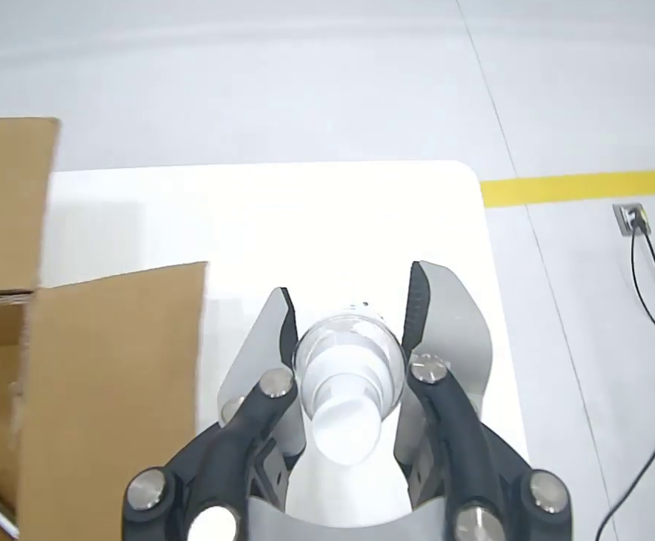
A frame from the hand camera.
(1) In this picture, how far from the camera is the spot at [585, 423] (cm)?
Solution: I'd estimate 87.5cm.
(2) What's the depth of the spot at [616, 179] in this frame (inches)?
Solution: I'd say 45.3in.
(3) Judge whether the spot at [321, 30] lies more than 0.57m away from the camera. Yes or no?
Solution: yes
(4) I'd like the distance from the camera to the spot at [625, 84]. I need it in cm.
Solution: It's roughly 129.2cm from the lens.
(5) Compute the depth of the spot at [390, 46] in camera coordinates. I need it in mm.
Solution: It's 1305mm away.
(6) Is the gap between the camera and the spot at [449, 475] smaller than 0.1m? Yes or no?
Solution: yes
